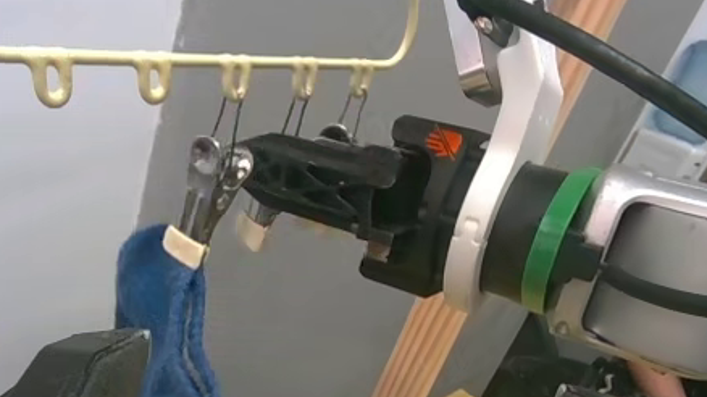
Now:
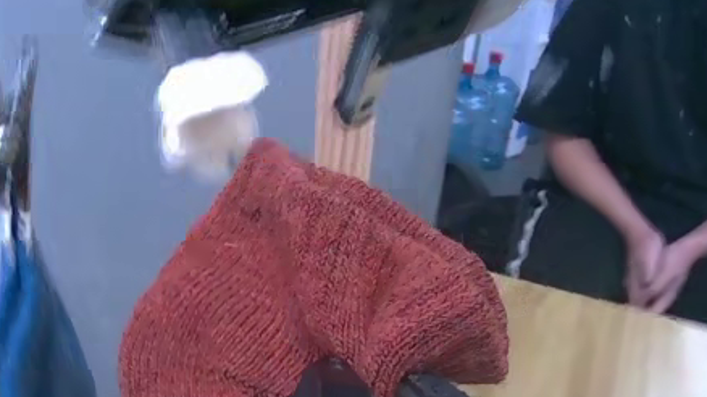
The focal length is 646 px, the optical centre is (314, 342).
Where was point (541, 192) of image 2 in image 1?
[608, 376]
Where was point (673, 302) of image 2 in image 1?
out of view
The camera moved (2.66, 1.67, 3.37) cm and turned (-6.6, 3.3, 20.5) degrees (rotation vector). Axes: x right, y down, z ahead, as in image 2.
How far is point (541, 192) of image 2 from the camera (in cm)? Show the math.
In image 1: (608, 376)
Lens distortion: small
With the camera's turn undone = (608, 376) rotated by (6.6, -3.3, -20.5) degrees = (548, 206)
Shift in y = 206 - 192 = 14 px
Pixels from centre = 206 - 342 = -136 px
Depth = (focal length × move down - pixels from centre × move ahead) / shift = (646 × 1.67 - (-136) × 3.37) / 14 = (1078.82 - (-458.32)) / 14 = 1537.14 / 14 = 109.8 cm
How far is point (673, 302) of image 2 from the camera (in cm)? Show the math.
In image 1: out of view, so can't triangulate
Depth ≈ 101.7 cm
